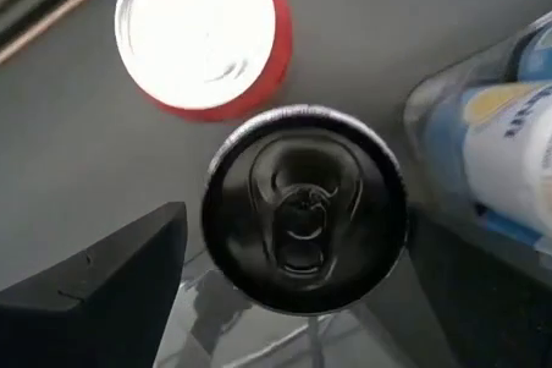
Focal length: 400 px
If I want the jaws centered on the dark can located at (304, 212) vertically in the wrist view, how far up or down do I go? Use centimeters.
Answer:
up 0.7
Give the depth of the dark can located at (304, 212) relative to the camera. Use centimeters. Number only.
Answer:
10.0
